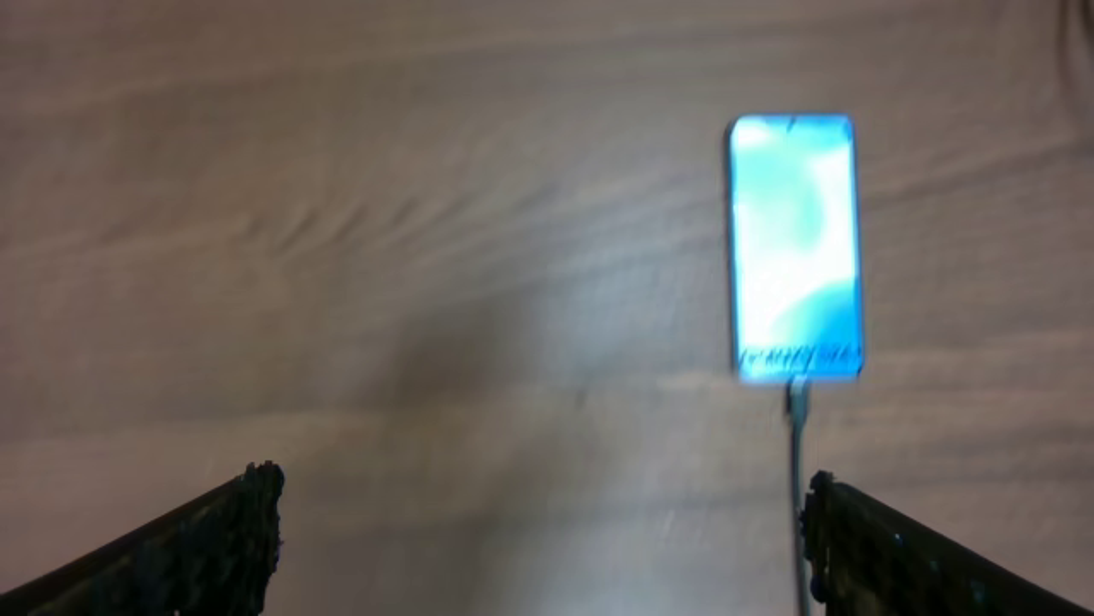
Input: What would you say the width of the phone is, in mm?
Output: 76 mm
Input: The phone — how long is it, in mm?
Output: 157 mm
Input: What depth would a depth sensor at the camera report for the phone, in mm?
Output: 329 mm
